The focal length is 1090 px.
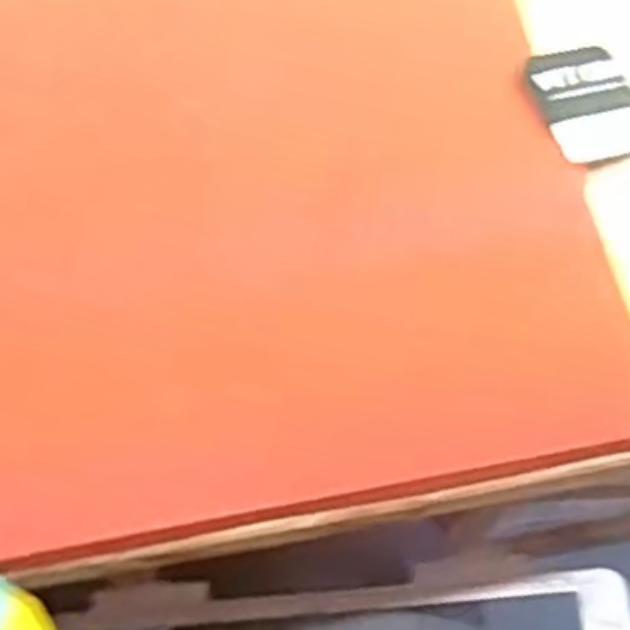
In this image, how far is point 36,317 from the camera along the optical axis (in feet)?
1.030

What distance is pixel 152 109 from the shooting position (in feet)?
1.137

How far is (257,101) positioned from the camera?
0.352 m

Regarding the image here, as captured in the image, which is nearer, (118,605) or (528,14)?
(528,14)

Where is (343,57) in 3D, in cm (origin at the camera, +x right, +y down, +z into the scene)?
(0.9, -8.6, 36.2)

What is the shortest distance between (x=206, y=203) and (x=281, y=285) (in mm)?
35

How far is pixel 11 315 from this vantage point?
313 millimetres

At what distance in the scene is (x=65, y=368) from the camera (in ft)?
1.020

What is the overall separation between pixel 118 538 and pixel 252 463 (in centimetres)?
4.2

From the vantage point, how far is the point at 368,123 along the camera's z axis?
35.2 centimetres

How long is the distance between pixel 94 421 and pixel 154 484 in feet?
0.081

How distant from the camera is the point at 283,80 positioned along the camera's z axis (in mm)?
357

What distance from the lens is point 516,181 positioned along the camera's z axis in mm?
347

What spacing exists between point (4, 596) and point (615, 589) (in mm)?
275

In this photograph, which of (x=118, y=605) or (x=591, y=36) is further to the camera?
(x=118, y=605)

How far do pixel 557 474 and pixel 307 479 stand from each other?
7.3 centimetres

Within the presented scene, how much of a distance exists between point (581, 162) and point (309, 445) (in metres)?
0.127

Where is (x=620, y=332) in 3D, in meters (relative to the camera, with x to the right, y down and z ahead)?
(0.091, 0.005, 0.331)

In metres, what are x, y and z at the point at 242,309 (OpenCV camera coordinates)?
(-0.022, -0.002, 0.325)

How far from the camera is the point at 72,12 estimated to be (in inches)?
14.52
